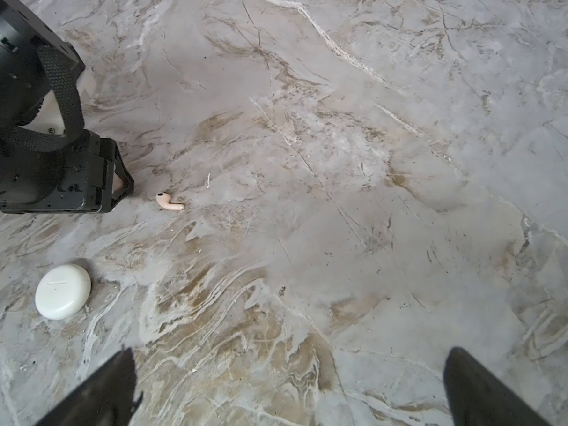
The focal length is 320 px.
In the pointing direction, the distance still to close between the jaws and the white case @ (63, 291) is 0.17 m.
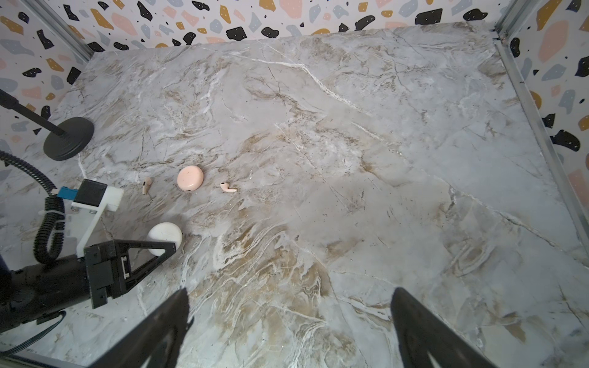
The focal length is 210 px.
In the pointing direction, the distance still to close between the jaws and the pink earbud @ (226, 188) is 0.28 m.
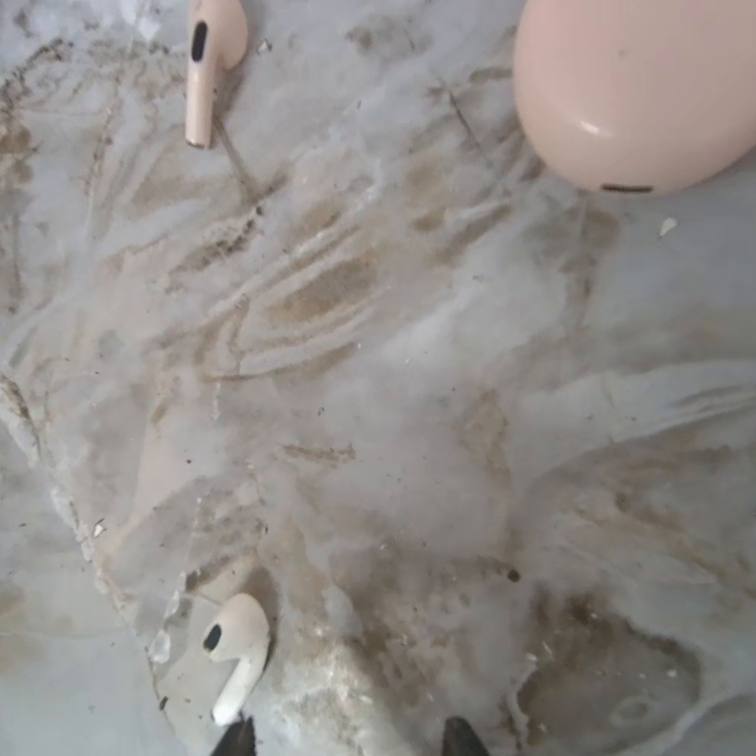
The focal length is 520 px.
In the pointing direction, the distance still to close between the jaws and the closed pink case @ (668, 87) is 0.04 m.
